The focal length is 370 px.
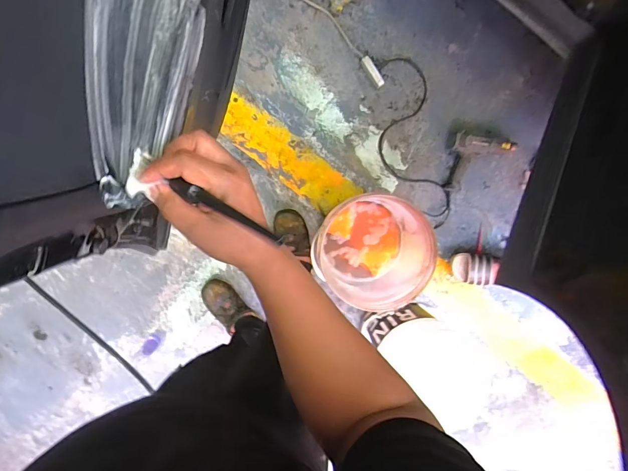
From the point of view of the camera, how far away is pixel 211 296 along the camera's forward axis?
1.271m

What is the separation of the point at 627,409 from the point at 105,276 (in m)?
1.384

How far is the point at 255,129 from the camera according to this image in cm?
123.5

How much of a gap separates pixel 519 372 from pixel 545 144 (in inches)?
35.92

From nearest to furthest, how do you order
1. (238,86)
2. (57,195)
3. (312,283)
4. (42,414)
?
(57,195)
(312,283)
(238,86)
(42,414)

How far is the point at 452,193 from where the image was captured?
4.236 ft

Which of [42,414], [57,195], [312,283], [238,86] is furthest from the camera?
[42,414]

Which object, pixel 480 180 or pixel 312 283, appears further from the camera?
pixel 480 180

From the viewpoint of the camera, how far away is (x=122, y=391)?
4.299ft

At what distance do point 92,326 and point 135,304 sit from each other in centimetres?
16.8

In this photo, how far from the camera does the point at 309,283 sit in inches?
14.96

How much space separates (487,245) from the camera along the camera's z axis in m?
1.309

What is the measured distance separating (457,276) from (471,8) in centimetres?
87.3

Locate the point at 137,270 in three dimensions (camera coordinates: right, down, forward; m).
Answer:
(-0.610, 0.120, 1.278)

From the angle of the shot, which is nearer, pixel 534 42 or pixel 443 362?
pixel 534 42

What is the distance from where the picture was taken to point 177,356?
133.3cm

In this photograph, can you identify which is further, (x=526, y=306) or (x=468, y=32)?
(x=526, y=306)

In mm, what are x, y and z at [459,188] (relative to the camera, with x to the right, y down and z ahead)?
(496, -162, 1284)

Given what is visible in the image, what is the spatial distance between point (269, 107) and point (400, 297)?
729 millimetres

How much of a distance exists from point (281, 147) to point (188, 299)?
63.4 cm

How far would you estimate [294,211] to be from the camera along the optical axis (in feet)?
4.043

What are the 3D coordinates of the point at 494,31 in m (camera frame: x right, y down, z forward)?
(0.576, -0.653, 1.207)

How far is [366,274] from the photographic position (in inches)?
48.50
